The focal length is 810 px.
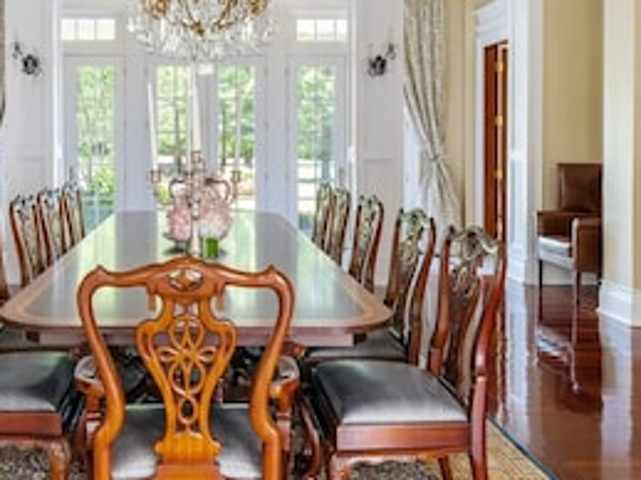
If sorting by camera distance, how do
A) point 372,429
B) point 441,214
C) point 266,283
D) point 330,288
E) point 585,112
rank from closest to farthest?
point 266,283 < point 372,429 < point 330,288 < point 585,112 < point 441,214

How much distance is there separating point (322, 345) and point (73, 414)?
85 centimetres

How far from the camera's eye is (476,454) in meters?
2.49

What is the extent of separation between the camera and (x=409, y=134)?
28.6 feet

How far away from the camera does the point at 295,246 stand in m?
3.74

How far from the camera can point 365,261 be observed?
364cm

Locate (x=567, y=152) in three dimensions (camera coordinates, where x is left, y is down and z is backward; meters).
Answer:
(-2.09, -0.78, -7.27)

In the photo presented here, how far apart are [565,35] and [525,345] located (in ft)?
10.5

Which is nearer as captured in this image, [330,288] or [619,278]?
[330,288]

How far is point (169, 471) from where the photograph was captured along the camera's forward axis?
6.56ft

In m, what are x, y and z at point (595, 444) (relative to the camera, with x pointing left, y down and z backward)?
(-1.07, 0.80, -3.54)

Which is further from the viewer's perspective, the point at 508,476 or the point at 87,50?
the point at 87,50

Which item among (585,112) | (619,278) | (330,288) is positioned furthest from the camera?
(585,112)

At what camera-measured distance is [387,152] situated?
696 cm

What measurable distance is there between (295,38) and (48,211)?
4.94 metres

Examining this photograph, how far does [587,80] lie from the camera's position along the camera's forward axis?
7.20 metres

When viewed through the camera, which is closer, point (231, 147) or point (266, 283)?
point (266, 283)

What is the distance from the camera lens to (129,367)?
3729 millimetres

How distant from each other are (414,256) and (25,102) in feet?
15.3

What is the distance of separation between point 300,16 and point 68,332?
6.70m

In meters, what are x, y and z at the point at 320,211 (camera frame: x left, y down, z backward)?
(0.02, -0.18, -5.00)

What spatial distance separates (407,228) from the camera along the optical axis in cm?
318

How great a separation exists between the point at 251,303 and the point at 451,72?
6.62 meters
